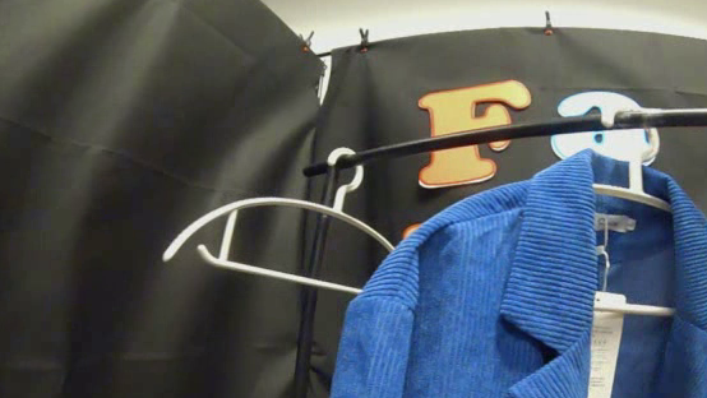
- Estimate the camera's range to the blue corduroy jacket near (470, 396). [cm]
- About 20.2 centimetres.
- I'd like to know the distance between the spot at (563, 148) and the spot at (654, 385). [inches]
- It's about 25.9 inches.
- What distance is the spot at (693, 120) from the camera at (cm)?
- It's 24.3 centimetres away.
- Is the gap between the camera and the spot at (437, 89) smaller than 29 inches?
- no
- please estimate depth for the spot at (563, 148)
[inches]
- Looks like 30.5 inches.
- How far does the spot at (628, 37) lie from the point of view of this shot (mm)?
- Looks like 839 millimetres.
